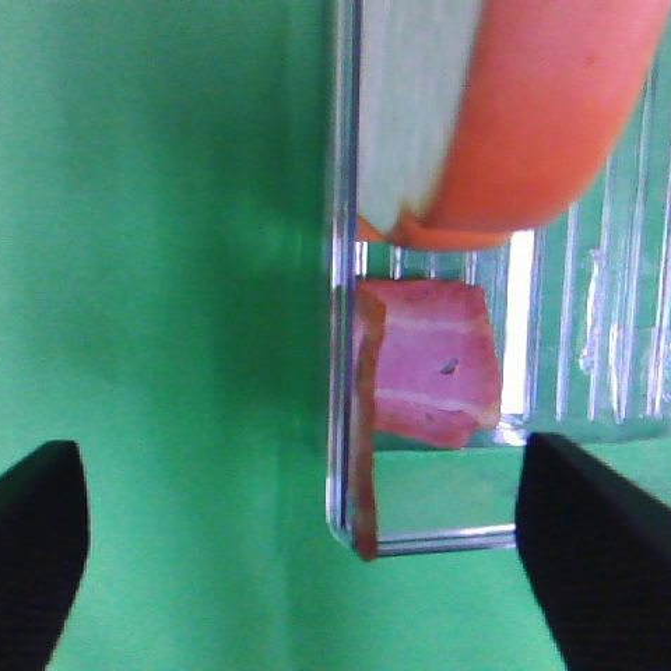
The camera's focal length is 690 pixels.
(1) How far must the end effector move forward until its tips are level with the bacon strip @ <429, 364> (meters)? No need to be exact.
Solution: 0.08 meters from the fingertips.
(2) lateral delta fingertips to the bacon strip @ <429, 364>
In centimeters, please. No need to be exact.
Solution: 4 centimeters to the right, roughly.
